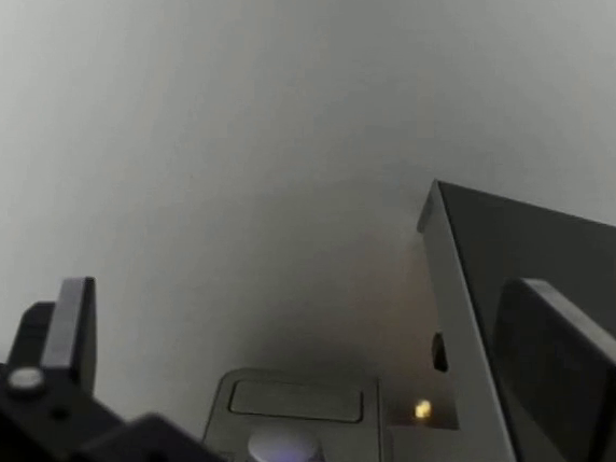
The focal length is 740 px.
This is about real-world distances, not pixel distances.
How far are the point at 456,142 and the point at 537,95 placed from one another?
3.7 centimetres

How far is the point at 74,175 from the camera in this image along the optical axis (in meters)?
0.36

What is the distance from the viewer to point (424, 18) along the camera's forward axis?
32.4cm

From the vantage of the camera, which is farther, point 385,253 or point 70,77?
point 385,253

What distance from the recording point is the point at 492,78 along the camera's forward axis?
33.2 centimetres

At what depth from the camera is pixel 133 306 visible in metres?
0.39

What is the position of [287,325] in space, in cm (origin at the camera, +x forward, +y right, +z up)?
(38.4, -1.2, -4.8)

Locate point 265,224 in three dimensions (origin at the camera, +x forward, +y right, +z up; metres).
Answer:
(0.364, -0.021, 0.003)

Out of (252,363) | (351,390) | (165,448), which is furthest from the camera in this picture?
(252,363)

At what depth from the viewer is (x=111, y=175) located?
0.36m

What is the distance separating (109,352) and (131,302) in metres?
0.04

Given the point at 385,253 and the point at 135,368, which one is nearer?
the point at 385,253

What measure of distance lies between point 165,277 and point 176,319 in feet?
0.08

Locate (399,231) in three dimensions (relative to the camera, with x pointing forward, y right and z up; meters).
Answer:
(0.361, 0.040, 0.000)

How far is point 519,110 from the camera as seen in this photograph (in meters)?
0.34

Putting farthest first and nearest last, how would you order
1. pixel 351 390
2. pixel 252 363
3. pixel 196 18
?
1. pixel 252 363
2. pixel 351 390
3. pixel 196 18

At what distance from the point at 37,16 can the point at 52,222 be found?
0.348 ft

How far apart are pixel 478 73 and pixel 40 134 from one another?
0.20 metres

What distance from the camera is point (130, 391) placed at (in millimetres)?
407

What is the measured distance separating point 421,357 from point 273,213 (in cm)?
10.3

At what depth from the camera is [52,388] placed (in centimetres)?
10.8

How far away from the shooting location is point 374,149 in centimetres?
34.6

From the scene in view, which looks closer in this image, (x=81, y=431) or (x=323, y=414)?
(x=81, y=431)
